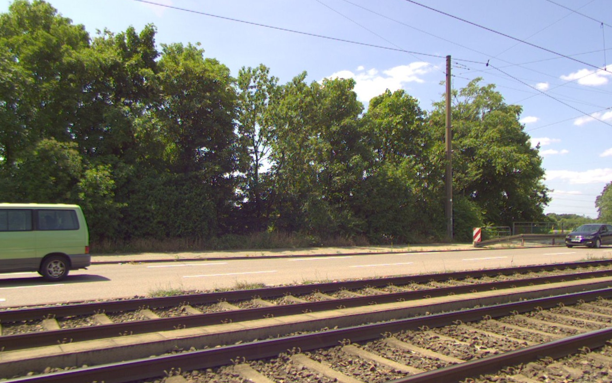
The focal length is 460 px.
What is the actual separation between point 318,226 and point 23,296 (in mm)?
19545

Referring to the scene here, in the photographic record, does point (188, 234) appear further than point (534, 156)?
No

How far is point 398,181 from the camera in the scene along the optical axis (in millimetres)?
28375

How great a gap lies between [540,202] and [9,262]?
1718 inches

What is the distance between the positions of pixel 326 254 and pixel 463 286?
10634 millimetres

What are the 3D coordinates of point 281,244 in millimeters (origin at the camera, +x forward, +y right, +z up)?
(23866, -1323, -2664)

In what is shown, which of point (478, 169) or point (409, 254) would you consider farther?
point (478, 169)

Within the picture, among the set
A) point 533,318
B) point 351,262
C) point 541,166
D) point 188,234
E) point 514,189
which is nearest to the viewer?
point 533,318

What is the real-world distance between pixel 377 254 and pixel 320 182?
10651 mm

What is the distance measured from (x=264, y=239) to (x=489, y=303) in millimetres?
17291

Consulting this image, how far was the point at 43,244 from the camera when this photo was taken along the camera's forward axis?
10481 millimetres

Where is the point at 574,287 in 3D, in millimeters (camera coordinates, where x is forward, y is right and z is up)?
(9586, 5318, -1854)

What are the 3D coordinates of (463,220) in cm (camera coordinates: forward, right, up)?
(3203, 1054, -196)

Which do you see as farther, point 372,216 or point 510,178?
point 510,178

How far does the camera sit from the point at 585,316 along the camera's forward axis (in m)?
7.01

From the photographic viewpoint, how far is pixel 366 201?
2753cm

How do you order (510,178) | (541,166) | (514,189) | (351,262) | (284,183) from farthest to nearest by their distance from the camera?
(510,178)
(541,166)
(514,189)
(284,183)
(351,262)

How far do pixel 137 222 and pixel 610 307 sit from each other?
18.2m

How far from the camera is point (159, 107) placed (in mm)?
22763

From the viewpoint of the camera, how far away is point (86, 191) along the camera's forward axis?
62.0 ft

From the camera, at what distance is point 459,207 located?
3198cm

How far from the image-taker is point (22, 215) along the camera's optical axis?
10.4 metres

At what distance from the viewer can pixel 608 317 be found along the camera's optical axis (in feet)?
22.6
